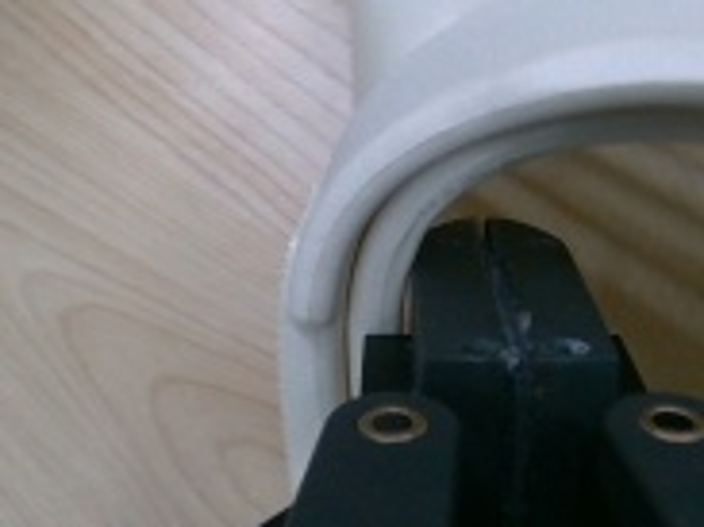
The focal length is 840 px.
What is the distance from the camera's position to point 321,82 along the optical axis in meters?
0.20

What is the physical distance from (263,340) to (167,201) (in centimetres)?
4.3

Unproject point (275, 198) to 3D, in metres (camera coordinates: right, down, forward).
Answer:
(-0.017, -0.015, 0.197)

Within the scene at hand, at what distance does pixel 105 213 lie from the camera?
20.7 centimetres

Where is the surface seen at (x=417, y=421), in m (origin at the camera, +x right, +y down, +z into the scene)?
(0.006, 0.014, 0.075)

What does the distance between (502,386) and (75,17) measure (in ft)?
0.62

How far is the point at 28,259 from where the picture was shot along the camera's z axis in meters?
0.21

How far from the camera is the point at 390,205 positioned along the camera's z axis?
9.6 centimetres

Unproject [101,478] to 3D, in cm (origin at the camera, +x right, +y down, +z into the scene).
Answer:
(-5.4, 4.7, 18.7)

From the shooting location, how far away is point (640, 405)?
0.08m

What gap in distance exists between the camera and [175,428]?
18.6 cm

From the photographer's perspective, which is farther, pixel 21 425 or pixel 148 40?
pixel 148 40

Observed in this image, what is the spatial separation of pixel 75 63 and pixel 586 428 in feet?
0.61

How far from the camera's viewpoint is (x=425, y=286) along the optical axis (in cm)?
9.6

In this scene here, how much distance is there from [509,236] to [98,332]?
4.57 inches

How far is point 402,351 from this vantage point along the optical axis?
95 millimetres

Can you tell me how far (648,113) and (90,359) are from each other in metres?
0.15

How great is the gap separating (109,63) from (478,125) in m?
0.16

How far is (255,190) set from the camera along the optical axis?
0.20 metres
